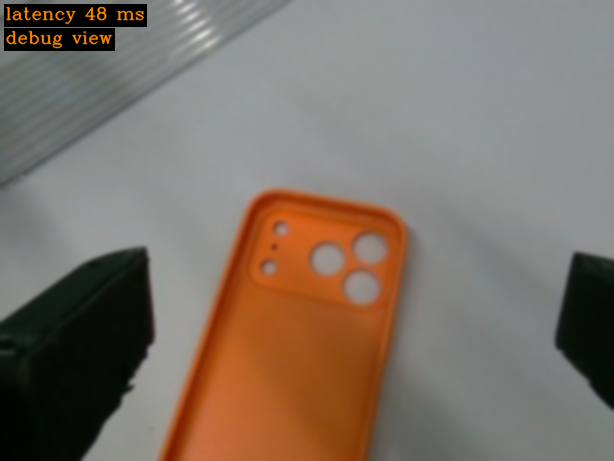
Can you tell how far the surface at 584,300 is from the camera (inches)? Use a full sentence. The estimated depth of the surface at 584,300 from the camera is 3.1 inches.
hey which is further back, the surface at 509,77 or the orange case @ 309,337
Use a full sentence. Between the surface at 509,77 and the orange case @ 309,337, the one lying at greater depth is the surface at 509,77.
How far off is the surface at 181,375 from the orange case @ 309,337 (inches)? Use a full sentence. Between the orange case @ 309,337 and the surface at 181,375, the distance is 2.3 inches.
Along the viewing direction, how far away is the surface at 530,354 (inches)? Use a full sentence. The surface at 530,354 appears at a camera distance of 6.7 inches.
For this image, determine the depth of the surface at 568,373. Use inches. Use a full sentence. The surface at 568,373 appears at a camera distance of 6.5 inches.
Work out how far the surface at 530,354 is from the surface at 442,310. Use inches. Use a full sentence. A straight line from the surface at 530,354 to the surface at 442,310 would be 1.5 inches long.
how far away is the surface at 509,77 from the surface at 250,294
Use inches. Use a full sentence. Between the surface at 250,294 and the surface at 509,77, the distance is 7.4 inches.
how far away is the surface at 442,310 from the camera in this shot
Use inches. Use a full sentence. Judging by eye, the surface at 442,310 is 7.1 inches from the camera.
